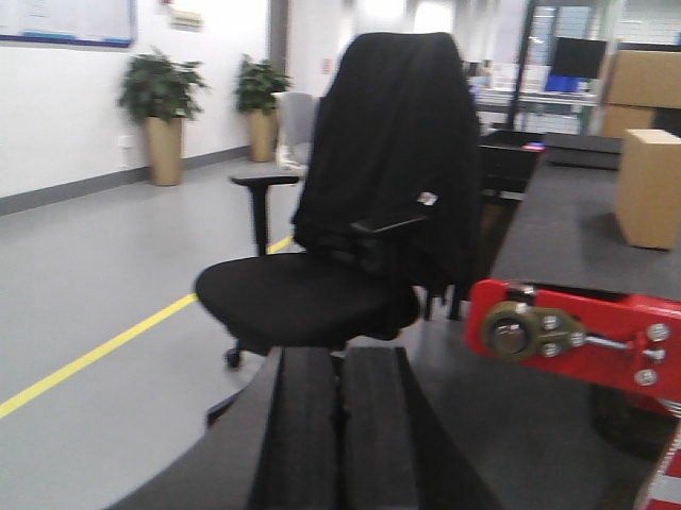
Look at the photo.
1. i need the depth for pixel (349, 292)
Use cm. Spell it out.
one hundred thirty-eight centimetres
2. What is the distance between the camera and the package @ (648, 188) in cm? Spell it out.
eighty centimetres
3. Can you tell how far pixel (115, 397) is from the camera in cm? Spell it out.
one hundred sixty-four centimetres
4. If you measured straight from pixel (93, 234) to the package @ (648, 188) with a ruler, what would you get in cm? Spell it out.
two hundred ninety-seven centimetres
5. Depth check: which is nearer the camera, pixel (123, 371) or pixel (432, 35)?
pixel (432, 35)
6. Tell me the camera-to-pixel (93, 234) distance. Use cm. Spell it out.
three hundred ten centimetres
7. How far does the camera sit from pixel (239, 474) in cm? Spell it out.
seven centimetres
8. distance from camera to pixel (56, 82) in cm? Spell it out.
three hundred fifty-two centimetres
